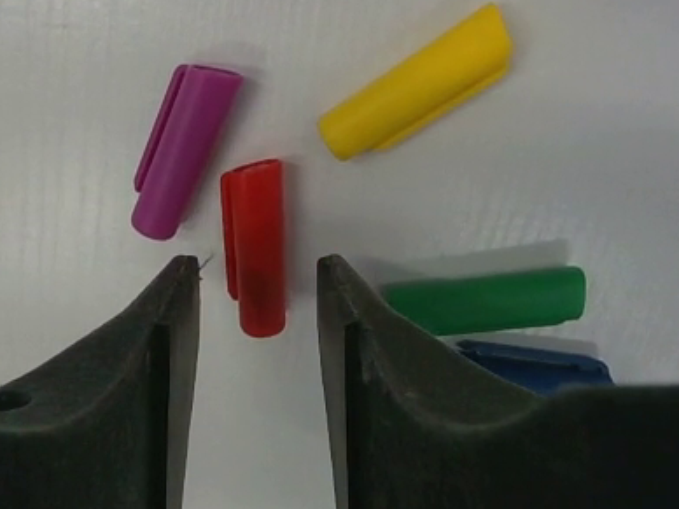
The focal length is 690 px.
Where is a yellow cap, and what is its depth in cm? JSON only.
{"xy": [466, 60], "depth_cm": 13.3}
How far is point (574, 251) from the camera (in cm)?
15.1
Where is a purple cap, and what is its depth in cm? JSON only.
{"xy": [202, 91], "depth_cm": 14.4}
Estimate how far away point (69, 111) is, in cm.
15.7
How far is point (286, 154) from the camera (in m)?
0.153
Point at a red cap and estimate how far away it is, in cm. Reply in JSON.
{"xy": [252, 191], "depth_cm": 15.0}
